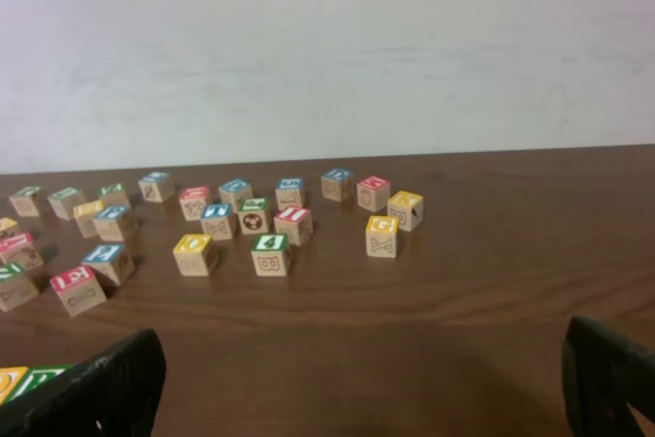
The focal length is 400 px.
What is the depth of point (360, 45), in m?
0.541
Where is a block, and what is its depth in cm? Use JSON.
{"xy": [74, 284], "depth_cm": 34.1}
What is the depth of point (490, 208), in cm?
46.7
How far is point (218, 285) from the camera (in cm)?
37.3
